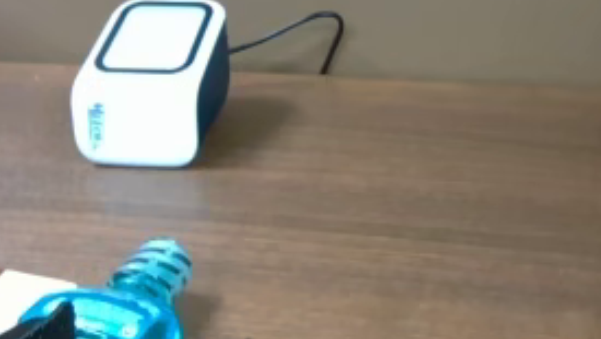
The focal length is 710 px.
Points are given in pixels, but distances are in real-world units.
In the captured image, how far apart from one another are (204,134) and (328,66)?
16.5cm

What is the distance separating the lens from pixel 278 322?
0.375 metres

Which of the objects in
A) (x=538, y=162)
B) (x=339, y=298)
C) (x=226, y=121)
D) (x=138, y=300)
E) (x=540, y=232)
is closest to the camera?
(x=138, y=300)

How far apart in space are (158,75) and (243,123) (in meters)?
0.090

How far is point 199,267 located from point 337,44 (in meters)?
0.280

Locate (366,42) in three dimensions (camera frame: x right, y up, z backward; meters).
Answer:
(0.059, 0.112, -0.621)

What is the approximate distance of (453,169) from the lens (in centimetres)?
48.7

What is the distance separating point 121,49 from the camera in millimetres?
524

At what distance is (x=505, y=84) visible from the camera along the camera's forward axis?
23.54 inches

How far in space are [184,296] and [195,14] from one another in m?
0.235

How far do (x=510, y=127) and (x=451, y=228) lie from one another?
5.56 inches

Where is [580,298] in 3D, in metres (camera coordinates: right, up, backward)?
(0.148, -0.069, -0.367)

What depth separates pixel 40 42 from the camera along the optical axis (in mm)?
703

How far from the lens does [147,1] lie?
1.841ft

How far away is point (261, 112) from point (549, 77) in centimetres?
25.0

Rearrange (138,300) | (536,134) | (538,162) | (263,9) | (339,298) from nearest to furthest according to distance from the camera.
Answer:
(138,300)
(339,298)
(538,162)
(536,134)
(263,9)

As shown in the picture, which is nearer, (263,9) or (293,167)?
(293,167)

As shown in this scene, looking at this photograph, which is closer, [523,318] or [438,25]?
[523,318]

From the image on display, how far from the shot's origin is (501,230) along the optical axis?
1.388 feet

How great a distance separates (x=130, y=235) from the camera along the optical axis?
45.3cm

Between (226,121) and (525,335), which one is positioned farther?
(226,121)

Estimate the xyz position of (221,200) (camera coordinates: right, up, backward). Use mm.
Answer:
(-49, -19, -478)

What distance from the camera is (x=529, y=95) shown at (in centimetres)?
57.7
